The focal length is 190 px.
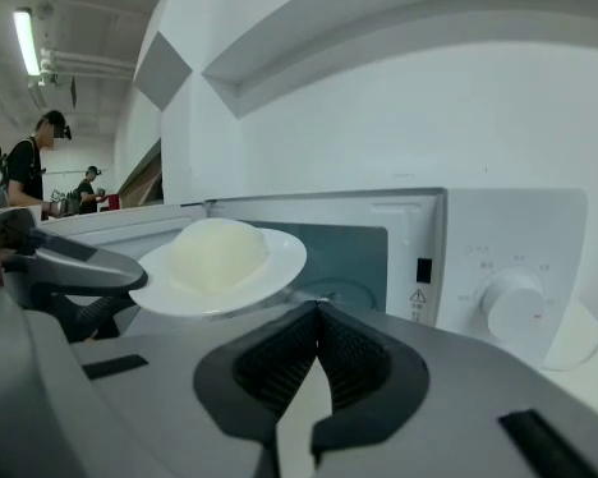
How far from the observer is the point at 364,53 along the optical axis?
0.321 meters

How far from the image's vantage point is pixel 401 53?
273 millimetres

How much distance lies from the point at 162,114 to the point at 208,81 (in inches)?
15.02

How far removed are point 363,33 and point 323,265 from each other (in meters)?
0.611

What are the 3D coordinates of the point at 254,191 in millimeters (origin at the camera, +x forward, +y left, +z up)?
(668, 159, 166)

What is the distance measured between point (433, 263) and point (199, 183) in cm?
67.4

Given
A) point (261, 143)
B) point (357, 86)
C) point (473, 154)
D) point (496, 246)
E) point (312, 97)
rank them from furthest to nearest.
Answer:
point (261, 143), point (312, 97), point (357, 86), point (473, 154), point (496, 246)

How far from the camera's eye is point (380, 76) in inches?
12.67

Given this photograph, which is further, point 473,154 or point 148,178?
point 148,178

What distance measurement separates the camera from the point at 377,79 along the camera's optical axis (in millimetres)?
328

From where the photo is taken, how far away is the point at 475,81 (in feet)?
0.680

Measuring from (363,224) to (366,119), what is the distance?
0.355 meters

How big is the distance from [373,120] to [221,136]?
0.534m

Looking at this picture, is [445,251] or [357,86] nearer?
[445,251]

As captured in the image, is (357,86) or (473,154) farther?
(357,86)

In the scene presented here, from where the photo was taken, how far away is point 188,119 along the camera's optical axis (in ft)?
1.772

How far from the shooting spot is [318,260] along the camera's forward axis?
49.6 cm

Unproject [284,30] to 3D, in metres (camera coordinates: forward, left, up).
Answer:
(0.343, 0.061, 0.555)

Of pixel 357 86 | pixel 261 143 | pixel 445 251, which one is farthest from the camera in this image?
pixel 261 143

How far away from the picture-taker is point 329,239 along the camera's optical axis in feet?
1.535

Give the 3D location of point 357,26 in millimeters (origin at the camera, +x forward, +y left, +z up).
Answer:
(302, -135, 544)

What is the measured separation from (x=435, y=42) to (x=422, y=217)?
456 millimetres

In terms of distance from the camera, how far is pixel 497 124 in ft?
0.702
